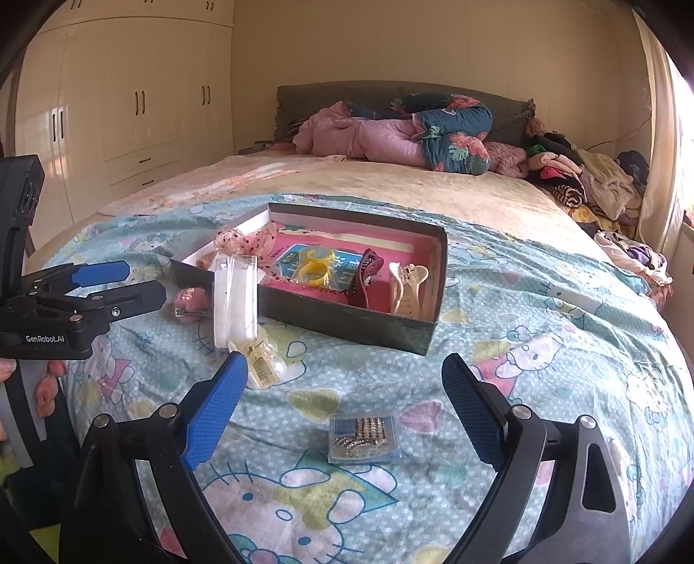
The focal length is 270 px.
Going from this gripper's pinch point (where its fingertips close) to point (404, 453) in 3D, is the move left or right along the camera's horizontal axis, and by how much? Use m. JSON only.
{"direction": "right", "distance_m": 0.038}

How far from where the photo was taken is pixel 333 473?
0.13 meters

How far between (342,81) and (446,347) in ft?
7.85

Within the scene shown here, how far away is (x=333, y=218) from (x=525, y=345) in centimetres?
33.1

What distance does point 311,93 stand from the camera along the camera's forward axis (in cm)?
184.1

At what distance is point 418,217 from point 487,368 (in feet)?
1.23

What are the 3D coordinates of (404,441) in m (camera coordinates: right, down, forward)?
(0.040, 0.104, 0.150)

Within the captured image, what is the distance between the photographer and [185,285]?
279mm

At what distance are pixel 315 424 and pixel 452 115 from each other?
1425 millimetres

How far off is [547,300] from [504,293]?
6.4 cm

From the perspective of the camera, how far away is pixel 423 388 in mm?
178

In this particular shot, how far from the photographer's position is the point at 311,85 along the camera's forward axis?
1.85m

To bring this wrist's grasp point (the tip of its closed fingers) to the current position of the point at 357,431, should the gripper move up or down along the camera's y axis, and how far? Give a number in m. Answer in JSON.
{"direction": "down", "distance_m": 0.052}

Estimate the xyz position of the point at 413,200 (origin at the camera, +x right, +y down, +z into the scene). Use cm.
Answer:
(16.8, -20.4, 61.1)

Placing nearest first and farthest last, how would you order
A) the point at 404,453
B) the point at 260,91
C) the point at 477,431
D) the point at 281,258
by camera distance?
the point at 477,431 < the point at 404,453 < the point at 281,258 < the point at 260,91

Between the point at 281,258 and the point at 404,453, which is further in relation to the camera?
the point at 281,258

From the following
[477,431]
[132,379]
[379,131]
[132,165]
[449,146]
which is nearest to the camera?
[477,431]

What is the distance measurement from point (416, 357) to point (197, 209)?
56.5 cm

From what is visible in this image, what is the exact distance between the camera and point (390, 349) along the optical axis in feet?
0.69

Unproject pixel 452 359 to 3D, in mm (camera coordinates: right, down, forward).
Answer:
(45, 31, 102)

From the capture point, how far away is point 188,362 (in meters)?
0.19

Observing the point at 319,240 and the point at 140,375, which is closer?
the point at 140,375

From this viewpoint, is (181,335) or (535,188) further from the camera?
(535,188)

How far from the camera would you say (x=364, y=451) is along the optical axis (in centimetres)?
13.3

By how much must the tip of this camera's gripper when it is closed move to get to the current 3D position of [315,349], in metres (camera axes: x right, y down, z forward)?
(-0.025, 0.016, 0.083)

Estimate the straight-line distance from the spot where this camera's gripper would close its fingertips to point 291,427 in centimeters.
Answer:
7.8

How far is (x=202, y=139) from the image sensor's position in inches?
84.07
